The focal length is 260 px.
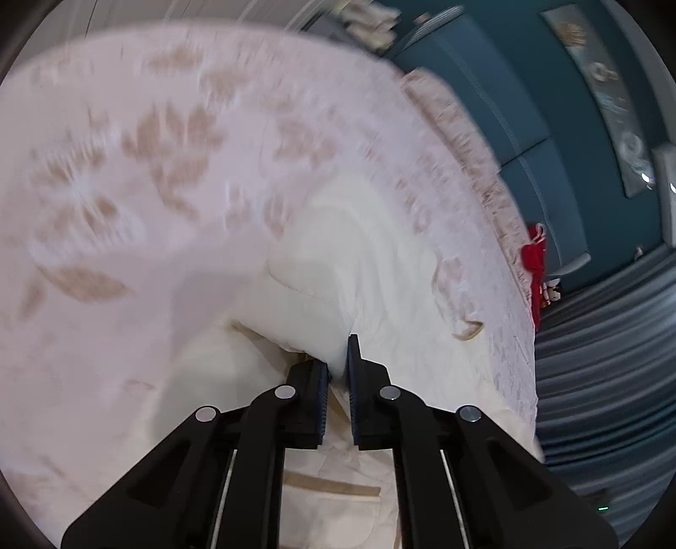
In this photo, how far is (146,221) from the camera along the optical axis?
144 mm

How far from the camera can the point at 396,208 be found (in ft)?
1.31

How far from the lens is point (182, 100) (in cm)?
18.1

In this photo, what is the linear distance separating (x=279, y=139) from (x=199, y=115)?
9.8 centimetres

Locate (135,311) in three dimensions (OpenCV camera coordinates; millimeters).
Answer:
(-126, 23, 125)

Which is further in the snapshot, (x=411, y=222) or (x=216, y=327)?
(x=411, y=222)

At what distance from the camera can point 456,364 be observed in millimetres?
337

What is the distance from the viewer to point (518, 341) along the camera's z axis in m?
0.83

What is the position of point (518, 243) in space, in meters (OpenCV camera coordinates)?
(0.972, -0.168, 1.153)

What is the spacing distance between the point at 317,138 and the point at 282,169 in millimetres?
101

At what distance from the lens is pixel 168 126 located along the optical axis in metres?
0.17

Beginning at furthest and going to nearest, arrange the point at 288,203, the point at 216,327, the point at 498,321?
the point at 498,321, the point at 288,203, the point at 216,327

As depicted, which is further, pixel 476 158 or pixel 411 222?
pixel 476 158

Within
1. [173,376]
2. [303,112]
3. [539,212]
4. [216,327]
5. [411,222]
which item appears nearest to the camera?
[173,376]

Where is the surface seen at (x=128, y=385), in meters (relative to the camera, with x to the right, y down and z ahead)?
(-0.124, 0.066, 0.107)

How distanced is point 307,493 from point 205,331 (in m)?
0.14

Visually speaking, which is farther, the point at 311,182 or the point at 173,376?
the point at 311,182

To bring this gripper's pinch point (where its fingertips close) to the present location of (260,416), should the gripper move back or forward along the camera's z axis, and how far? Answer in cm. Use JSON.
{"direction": "back", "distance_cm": 6.2}

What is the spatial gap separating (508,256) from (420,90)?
0.92 meters

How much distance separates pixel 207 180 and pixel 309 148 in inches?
5.91

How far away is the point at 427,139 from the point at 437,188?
280mm

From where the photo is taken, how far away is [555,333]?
149.4cm

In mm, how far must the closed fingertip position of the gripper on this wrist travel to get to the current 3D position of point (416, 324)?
192

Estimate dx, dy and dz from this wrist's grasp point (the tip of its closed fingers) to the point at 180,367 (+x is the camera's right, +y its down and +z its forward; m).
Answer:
(-0.099, 0.024, 0.005)

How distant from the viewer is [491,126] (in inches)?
43.94

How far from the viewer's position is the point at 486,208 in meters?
1.07

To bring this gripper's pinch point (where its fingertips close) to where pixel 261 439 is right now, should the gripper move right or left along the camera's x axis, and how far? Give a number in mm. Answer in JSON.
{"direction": "left", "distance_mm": 21}
